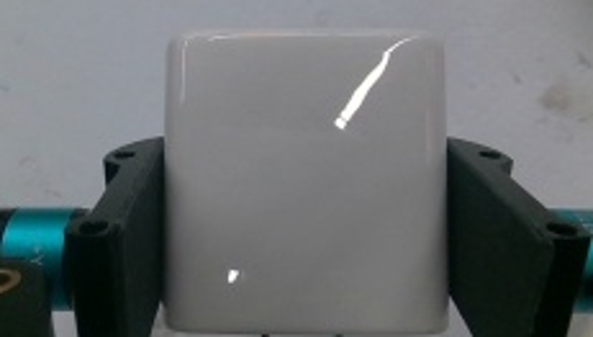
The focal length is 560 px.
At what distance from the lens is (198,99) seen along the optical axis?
3.86 inches

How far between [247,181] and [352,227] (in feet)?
0.065

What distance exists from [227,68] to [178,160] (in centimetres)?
1.9

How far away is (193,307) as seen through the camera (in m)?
0.096

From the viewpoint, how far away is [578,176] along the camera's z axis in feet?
0.570

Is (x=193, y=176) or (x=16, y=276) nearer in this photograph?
(x=16, y=276)

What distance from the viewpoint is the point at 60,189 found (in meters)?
0.199

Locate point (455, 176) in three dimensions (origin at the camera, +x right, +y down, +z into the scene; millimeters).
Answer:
(27, 1, 100)

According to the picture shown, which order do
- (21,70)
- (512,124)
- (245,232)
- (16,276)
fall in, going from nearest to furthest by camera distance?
1. (16,276)
2. (245,232)
3. (512,124)
4. (21,70)

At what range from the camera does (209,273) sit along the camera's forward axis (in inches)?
3.79

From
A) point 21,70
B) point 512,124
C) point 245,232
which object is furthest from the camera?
point 21,70

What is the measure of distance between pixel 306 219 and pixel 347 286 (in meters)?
0.013

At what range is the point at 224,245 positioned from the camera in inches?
3.80

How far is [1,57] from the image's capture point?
219 millimetres

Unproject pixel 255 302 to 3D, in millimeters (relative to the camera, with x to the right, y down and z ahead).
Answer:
(-7, 23, 96)

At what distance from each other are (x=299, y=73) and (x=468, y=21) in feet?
0.378

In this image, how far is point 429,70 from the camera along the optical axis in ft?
0.326

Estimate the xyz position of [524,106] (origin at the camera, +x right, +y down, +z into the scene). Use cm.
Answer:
(7.2, -1.9, 18.2)

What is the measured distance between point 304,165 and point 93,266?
0.132 ft

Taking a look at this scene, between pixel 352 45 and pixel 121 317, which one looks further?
pixel 352 45

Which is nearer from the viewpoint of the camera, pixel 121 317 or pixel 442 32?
pixel 121 317

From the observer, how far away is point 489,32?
0.190 meters

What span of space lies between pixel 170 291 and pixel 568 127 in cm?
13.7
